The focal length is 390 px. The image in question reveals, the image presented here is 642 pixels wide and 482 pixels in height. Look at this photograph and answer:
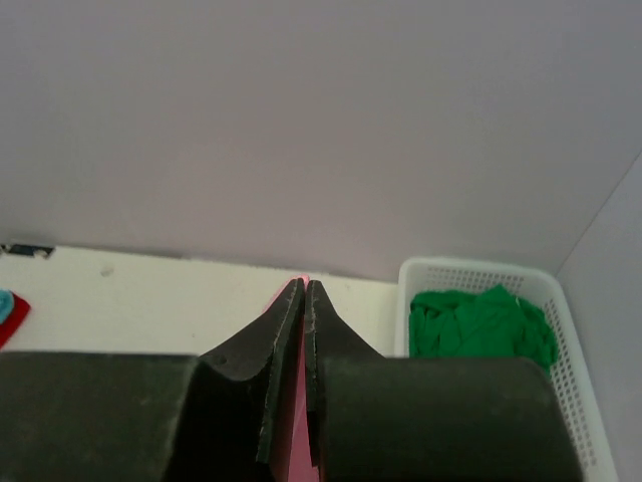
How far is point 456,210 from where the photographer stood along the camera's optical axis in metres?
0.627

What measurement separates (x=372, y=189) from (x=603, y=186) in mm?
326

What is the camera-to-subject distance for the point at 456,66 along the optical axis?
1.507 ft

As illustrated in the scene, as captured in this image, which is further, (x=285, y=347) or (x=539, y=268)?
(x=539, y=268)

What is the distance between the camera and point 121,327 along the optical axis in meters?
0.734

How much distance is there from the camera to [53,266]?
0.840 metres

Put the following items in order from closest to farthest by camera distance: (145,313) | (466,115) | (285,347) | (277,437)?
1. (277,437)
2. (285,347)
3. (466,115)
4. (145,313)

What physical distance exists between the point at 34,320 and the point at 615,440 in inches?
38.25

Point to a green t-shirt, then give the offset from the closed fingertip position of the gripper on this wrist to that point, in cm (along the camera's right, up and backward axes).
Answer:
(479, 323), offset (27.0, -11.1, -50.2)

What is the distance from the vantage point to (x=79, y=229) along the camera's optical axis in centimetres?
82.5

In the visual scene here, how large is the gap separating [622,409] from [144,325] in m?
0.756

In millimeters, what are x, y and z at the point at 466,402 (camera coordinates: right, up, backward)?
(12, -13, -32)

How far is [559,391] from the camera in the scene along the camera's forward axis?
0.574 m

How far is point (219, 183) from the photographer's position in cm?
66.6

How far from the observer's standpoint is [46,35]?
0.505 metres

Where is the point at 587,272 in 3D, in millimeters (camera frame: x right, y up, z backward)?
(409, -39, -599)

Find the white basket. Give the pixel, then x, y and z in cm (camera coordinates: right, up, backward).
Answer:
[577, 402], at (35.3, -21.4, -53.6)

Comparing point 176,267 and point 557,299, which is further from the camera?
point 176,267

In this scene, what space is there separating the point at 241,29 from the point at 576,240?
0.593 m
